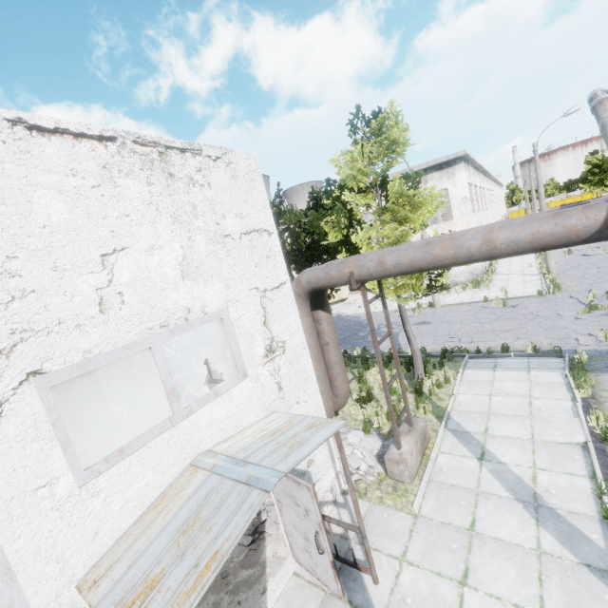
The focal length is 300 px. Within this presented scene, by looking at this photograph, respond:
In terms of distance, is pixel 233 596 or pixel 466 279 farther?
pixel 466 279

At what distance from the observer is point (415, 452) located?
24.5 feet

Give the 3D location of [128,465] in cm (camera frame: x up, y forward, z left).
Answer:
(-201, 378, 218)

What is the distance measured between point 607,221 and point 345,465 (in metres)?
5.14

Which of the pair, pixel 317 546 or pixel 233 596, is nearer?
pixel 317 546

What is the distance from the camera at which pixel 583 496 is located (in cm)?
579

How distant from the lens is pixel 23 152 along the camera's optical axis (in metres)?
3.31

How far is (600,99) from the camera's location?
505 centimetres

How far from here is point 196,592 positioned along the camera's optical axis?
2711mm

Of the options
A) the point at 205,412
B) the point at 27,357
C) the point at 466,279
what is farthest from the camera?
the point at 466,279

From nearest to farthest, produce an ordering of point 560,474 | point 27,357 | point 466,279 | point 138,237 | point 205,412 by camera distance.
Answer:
point 27,357
point 138,237
point 205,412
point 560,474
point 466,279

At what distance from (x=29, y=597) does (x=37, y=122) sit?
16.2 ft

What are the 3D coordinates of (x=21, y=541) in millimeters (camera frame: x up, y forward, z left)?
(-2310, 2963, 2755)

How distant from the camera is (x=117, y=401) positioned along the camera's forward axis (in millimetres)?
10578

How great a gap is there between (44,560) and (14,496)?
0.76 metres

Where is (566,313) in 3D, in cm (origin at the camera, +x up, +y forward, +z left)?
(-46, 1416, -1223)

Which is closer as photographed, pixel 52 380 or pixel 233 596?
pixel 52 380

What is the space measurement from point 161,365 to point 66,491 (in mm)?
1626

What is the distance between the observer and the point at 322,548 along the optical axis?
16.4 feet

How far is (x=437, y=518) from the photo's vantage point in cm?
611

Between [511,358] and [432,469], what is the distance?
21.8ft

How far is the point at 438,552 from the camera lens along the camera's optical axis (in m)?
5.48

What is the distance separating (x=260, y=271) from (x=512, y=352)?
10783 mm
